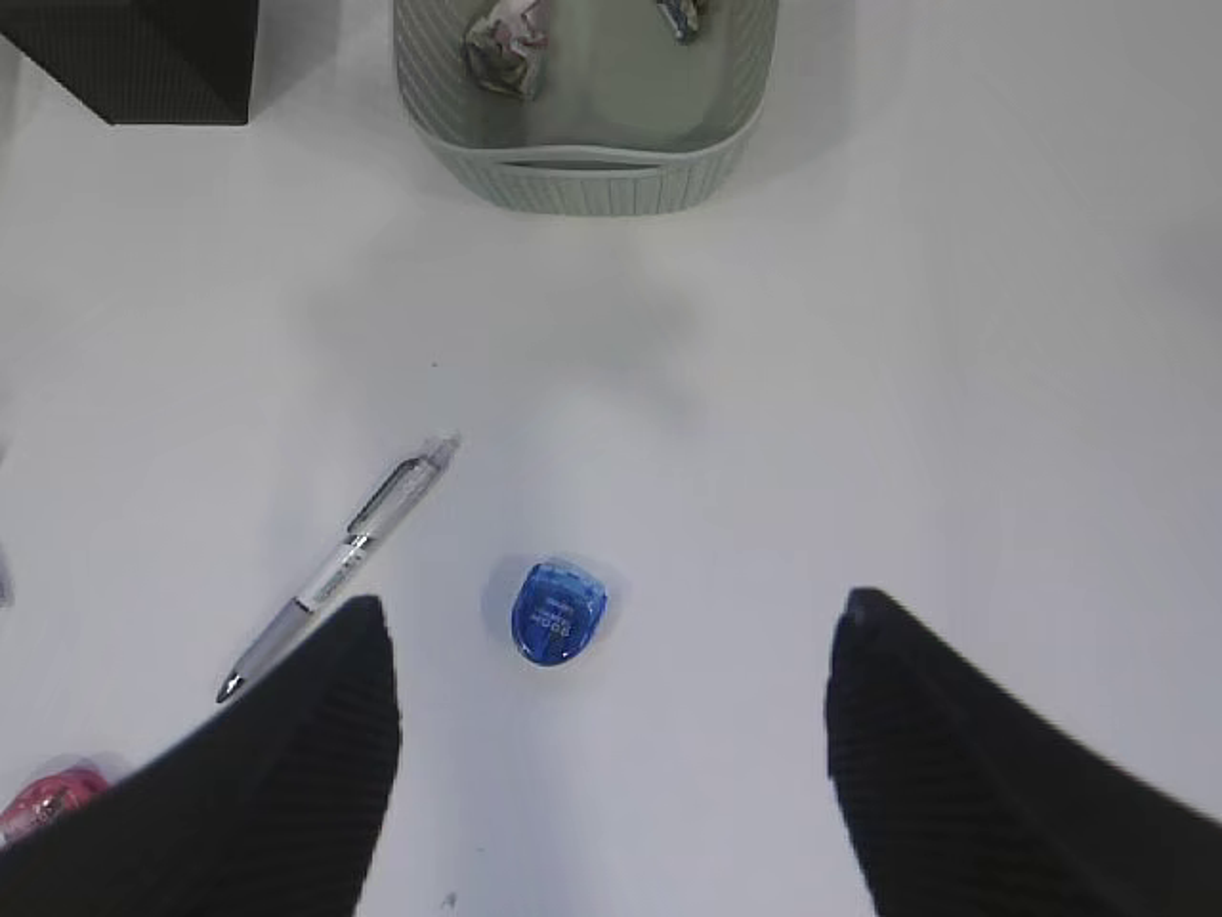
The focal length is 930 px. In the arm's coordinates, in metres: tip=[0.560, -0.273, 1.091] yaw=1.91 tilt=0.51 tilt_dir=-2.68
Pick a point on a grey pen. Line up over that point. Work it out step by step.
Grey pen: pixel (409, 482)
Spot straight below the gripper: (638, 531)
Gap right in the image ≈ -0.103 m
Gap up in the image ≈ 0.023 m
Image right, in the arm's axes = (cos(yaw), sin(yaw)) = (cos(1.91), sin(1.91)) = (-0.333, 0.943)
Image up, in the arm's axes = (-sin(yaw), cos(yaw)) = (-0.943, -0.333)
Move = gap right * image right + gap up * image up = -0.103 * (-0.333, 0.943) + 0.023 * (-0.943, -0.333) = (0.013, -0.105) m
New position = tip + move = (0.560, -0.273) + (0.013, -0.105) = (0.573, -0.378) m
Length of the move = sqrt(0.013^2 + (-0.105)^2) = 0.106 m
Lined up to begin with (within 0.02 m)? 0.106 >= 0.02, so no
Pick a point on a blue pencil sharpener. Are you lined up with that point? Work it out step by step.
Blue pencil sharpener: pixel (562, 600)
Spot straight below the gripper: (638, 531)
Gap right in the image ≈ -0.033 m
Gap up in the image ≈ -0.029 m
Image right, in the arm's axes = (cos(yaw), sin(yaw)) = (cos(1.91), sin(1.91)) = (-0.333, 0.943)
Image up, in the arm's axes = (-sin(yaw), cos(yaw)) = (-0.943, -0.333)
Move = gap right * image right + gap up * image up = -0.033 * (-0.333, 0.943) + (-0.029) * (-0.943, -0.333) = (0.038, -0.021) m
New position = tip + move = (0.560, -0.273) + (0.038, -0.021) = (0.598, -0.294) m
Length of the move = sqrt(0.038^2 + (-0.021)^2) = 0.043 m
Lined up (within 0.02 m)? 0.043 >= 0.02, so no
